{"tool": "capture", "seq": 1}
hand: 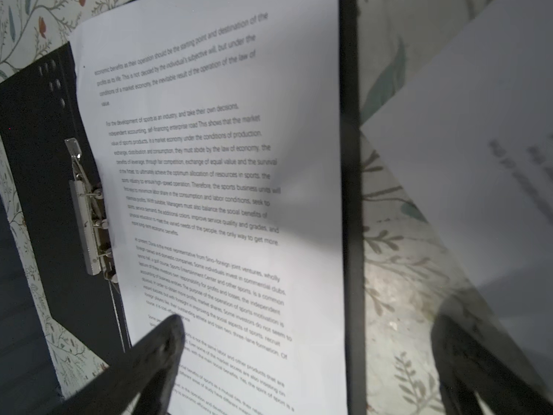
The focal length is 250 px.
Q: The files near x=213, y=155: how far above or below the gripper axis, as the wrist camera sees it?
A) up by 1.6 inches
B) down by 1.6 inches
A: A) up by 1.6 inches
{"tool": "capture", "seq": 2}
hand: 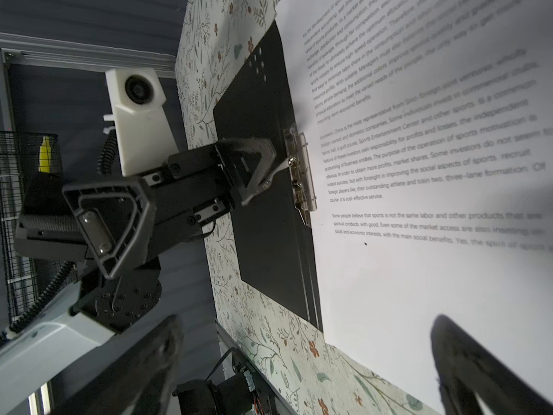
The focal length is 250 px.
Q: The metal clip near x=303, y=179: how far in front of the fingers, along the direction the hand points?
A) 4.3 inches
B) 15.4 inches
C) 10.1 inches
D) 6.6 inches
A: D) 6.6 inches
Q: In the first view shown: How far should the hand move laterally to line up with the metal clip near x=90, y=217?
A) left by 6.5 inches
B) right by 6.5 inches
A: A) left by 6.5 inches
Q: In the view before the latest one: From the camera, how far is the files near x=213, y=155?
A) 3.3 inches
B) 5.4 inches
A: B) 5.4 inches
